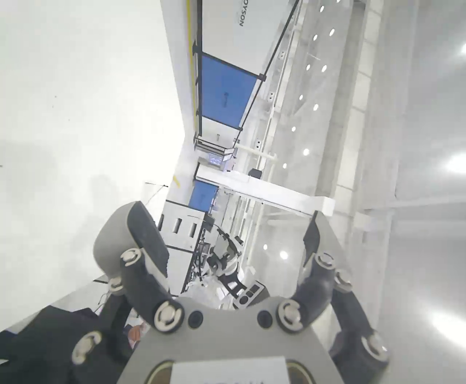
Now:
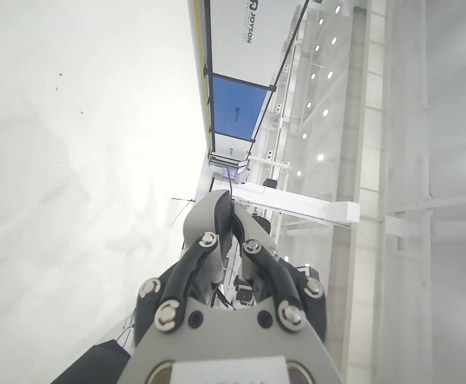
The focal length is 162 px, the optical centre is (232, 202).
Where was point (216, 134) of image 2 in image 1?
[203, 118]
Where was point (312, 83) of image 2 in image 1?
[306, 75]
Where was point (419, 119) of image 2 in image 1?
[398, 123]
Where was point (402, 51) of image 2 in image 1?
[393, 53]
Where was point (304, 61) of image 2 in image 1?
[301, 49]
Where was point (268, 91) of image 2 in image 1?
[258, 80]
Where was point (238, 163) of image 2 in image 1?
[224, 151]
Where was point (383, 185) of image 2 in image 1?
[357, 183]
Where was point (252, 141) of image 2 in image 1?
[240, 129]
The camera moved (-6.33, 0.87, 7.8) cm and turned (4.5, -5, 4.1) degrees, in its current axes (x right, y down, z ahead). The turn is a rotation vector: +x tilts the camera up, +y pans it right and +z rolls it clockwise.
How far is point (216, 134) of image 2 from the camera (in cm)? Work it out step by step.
In image 1: (203, 118)
Lens distortion: small
With the camera's turn undone = (203, 118) rotated by (-4.5, 5, -4.1) degrees = (213, 136)
Disparity in x = 213 - 216 = -3 px, too small to triangulate
Depth: about 340.0 cm
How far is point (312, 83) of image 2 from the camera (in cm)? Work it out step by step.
In image 1: (306, 75)
Lens distortion: small
With the camera's turn undone = (306, 75) rotated by (-4.5, 5, -4.1) degrees = (310, 85)
Disparity in x = 310 - 312 = -2 px, too small to triangulate
Depth: about 704.5 cm
